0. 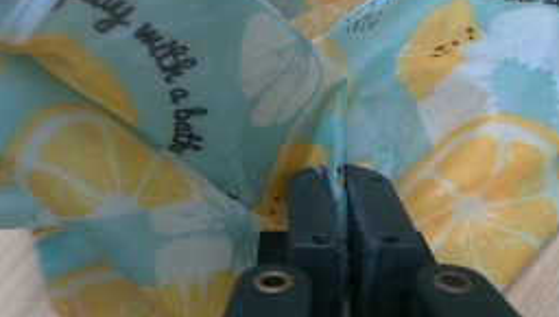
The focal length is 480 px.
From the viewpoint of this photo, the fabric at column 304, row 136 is 4.4 in away.
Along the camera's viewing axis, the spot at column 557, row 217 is 4.2 in out.
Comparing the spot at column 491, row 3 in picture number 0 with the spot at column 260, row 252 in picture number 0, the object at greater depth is the spot at column 491, row 3 in picture number 0.
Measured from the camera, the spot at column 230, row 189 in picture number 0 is 4.2 in away.
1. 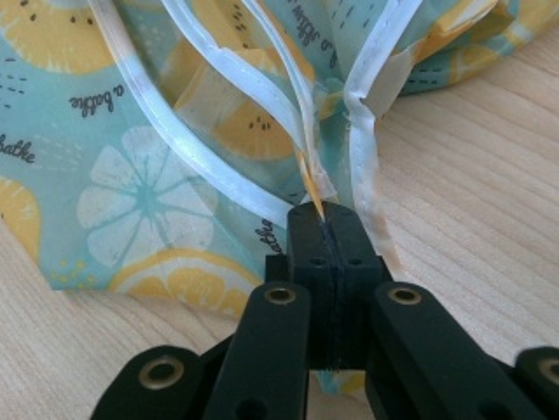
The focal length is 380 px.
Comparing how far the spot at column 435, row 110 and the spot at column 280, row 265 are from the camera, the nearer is the spot at column 280, row 265.
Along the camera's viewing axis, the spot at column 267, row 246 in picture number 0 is 3.5 in out.
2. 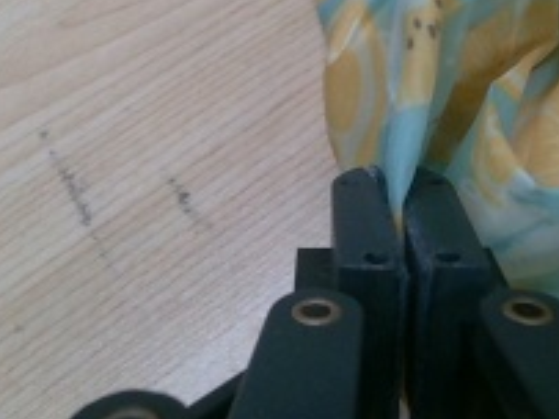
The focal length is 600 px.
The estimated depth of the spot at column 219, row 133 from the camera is 5.4 in.
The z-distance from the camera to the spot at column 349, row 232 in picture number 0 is 3.5 in.
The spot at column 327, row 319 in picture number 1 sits 3.1 in from the camera.
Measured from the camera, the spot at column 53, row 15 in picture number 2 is 6.4 in away.
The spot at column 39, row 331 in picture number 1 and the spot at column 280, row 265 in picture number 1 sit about 3.2 in from each other.
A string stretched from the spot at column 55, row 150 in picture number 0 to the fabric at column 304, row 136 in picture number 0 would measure 2.1 in.
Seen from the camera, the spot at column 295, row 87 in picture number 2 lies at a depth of 5.4 in.
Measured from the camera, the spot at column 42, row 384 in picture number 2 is 5.1 in away.
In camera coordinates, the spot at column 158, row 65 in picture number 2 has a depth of 5.8 in.
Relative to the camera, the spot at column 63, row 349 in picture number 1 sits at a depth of 4.4 in.
